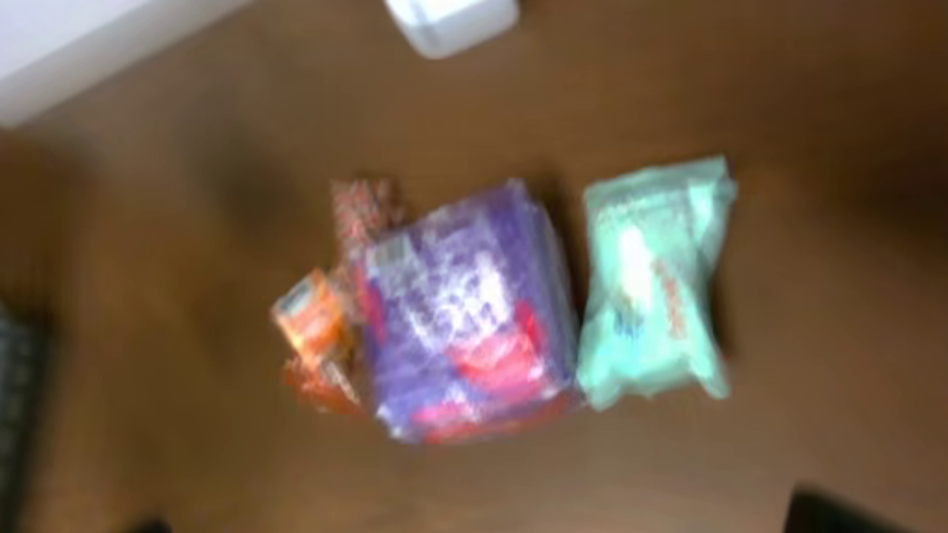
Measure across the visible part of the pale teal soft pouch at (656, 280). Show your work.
True size ~ 13.6 cm
Endpoints: (653, 394), (659, 167)
Size in the image = sqrt((659 - 653)**2 + (394 - 167)**2) = 227 px
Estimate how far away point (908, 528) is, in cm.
27.6
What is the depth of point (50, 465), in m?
0.62
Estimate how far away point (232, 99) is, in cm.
58.7
